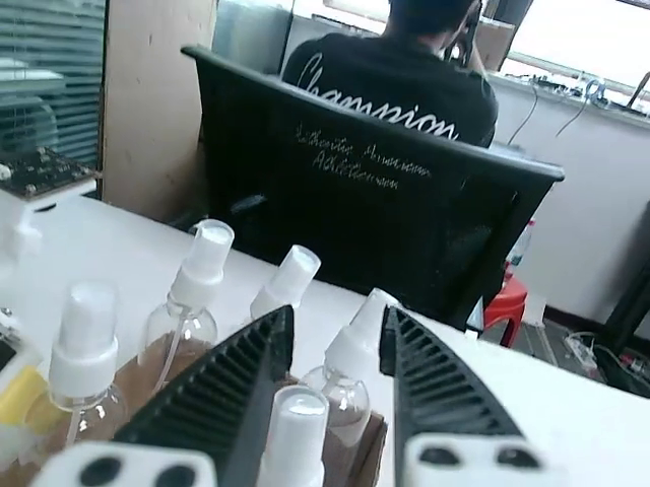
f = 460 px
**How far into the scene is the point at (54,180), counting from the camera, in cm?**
Roughly 19.7 cm from the viewpoint.

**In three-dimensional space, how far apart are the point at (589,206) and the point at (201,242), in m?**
Looks like 2.088 m.

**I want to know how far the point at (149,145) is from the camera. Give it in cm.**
It's about 127.0 cm away.

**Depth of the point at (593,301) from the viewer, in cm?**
Looks like 207.5 cm.

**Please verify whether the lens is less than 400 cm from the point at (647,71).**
yep

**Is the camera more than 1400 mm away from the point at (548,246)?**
yep

